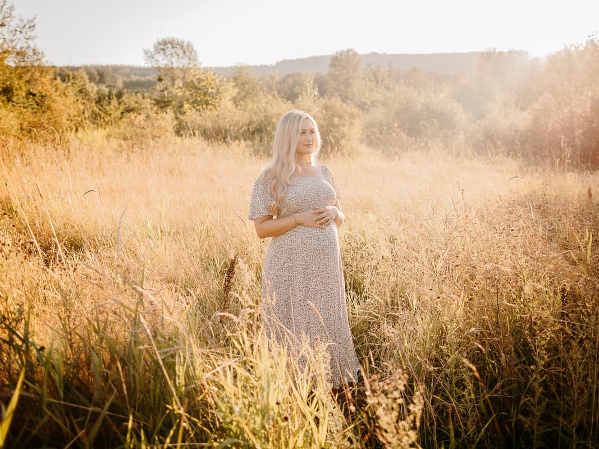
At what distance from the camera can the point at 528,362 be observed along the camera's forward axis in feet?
8.25

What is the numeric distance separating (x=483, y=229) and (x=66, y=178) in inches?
222

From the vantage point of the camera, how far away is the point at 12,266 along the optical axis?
2.90m

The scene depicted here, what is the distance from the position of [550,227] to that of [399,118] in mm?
13567

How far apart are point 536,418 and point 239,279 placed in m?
2.58

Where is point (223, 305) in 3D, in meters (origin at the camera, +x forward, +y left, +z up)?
(2.10, 0.41, -0.44)

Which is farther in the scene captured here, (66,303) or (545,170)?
(545,170)

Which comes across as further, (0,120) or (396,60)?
(396,60)

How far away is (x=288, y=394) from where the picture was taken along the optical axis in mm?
1806

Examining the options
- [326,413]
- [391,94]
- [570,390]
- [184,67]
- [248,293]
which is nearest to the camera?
[326,413]

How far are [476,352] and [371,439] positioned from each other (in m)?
0.84

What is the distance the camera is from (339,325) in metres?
2.83

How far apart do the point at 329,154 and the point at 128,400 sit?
32.4ft

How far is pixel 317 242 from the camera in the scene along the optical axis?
2.75 metres

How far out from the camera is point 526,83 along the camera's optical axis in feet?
76.3

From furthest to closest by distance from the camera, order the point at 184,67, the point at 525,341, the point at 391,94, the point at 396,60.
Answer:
the point at 396,60 → the point at 184,67 → the point at 391,94 → the point at 525,341

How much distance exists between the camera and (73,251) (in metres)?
3.35

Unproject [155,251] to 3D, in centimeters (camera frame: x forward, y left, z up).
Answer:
(400, 149, -27)

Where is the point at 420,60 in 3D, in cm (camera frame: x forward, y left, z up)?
(7744, -2437, 3314)

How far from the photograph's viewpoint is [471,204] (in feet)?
17.8

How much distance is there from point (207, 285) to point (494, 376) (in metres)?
2.45

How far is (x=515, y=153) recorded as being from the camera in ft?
40.2
